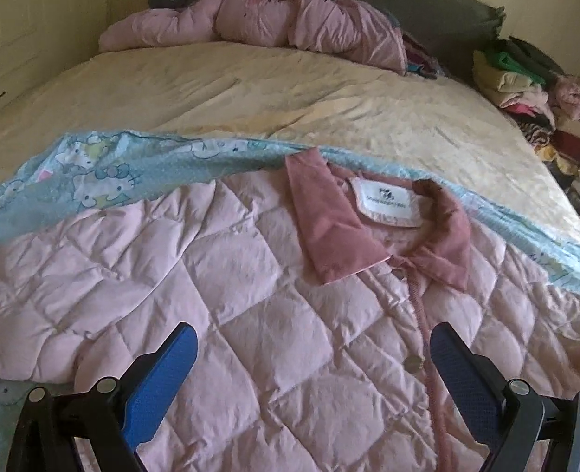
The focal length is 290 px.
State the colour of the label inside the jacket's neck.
The label is white.

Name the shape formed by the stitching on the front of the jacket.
Diamonds

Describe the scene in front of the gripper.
A pink quilted jacket is spread out on a light blue cartoon-print cloth, which lies on a beige surface like a bed. More pink fabric is bunched at the far edge, and a pile of folded clothes or fabrics sits at the upper right. Two black gripper parts with blue inner pads reach in from the bottom.

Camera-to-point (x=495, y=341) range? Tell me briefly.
Estimated at 22.4cm.

